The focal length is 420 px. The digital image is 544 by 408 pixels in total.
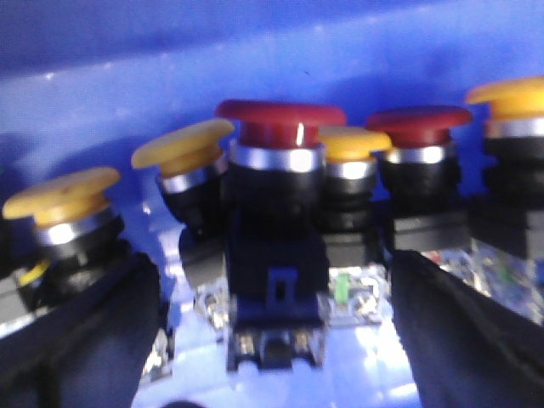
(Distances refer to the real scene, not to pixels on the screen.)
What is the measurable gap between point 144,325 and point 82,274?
0.172ft

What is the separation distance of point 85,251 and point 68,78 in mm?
70

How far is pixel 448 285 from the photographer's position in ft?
0.286

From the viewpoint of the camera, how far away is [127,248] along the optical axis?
0.506ft

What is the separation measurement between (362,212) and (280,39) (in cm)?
7.8

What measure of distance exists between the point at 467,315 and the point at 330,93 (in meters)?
0.119

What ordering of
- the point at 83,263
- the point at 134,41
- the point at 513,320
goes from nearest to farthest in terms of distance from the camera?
the point at 513,320, the point at 83,263, the point at 134,41

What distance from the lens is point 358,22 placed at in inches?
6.85

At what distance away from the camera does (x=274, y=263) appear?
0.387 feet

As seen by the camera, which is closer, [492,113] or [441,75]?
[492,113]

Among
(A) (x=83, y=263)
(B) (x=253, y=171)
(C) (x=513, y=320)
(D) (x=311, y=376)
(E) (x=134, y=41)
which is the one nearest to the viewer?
(C) (x=513, y=320)

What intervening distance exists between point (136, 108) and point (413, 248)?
0.122 m

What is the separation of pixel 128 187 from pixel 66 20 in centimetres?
6.8

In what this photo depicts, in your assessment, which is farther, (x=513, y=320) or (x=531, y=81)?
(x=531, y=81)

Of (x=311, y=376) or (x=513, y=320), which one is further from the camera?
(x=311, y=376)

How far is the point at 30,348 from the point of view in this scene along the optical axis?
0.067m

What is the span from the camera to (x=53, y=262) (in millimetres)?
143

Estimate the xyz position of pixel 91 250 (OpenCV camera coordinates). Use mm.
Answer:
(-62, 22, 143)

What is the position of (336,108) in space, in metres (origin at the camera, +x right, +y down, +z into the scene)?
(0.018, -0.022, 0.118)

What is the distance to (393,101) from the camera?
18.3 centimetres

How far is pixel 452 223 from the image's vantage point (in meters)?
0.159

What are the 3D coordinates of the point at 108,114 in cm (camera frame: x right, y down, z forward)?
(-6.6, -2.8, 16.8)

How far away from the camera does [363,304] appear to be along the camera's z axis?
0.530 ft
